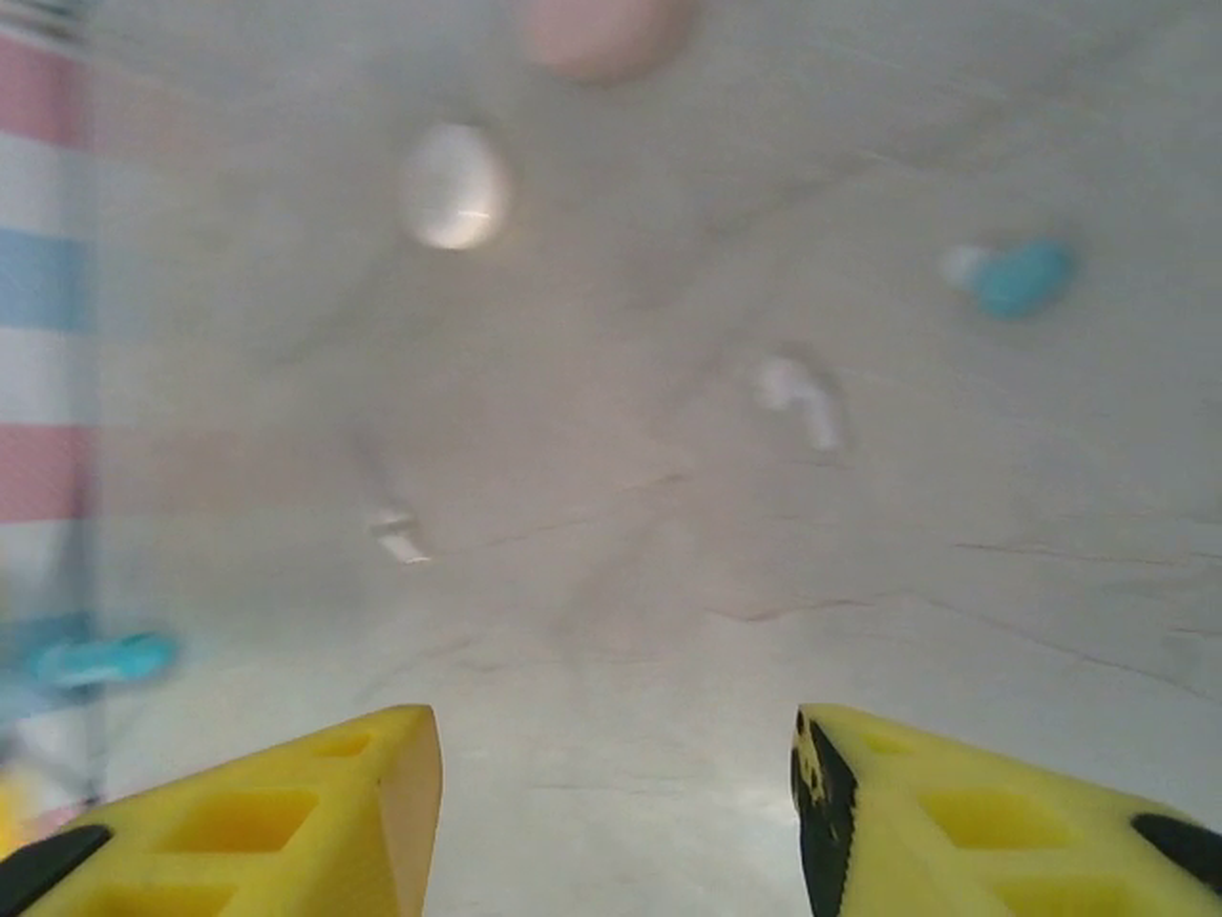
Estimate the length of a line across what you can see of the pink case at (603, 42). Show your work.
Real size ≈ 5.6 cm
Edge pixels: (524, 42), (682, 42)
Apparent size = 682 − 524 = 158 px
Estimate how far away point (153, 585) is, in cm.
56.0
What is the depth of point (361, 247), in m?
0.373
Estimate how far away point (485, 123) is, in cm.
31.3
